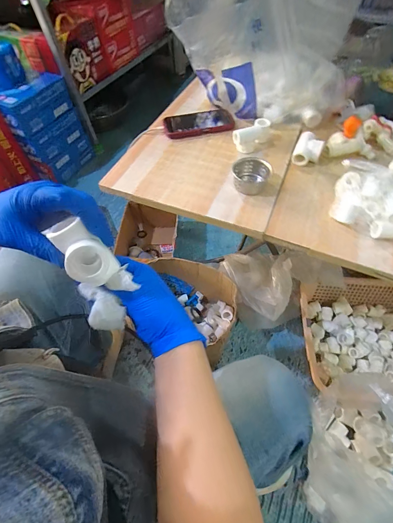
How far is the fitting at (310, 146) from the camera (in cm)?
57.7
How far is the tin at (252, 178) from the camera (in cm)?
53.3
